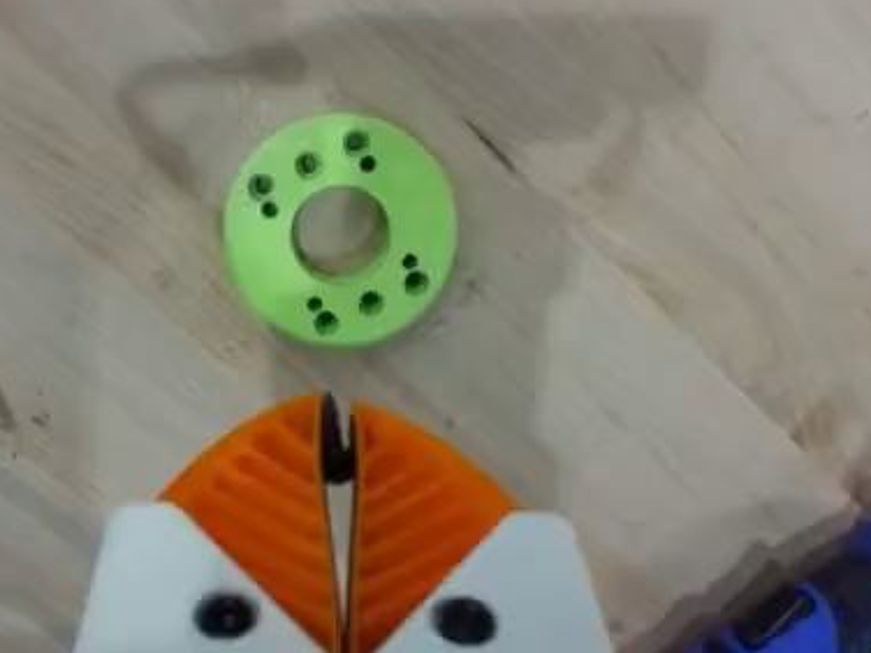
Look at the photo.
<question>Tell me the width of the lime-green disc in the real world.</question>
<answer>87mm.</answer>
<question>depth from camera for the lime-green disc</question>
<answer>333mm.</answer>
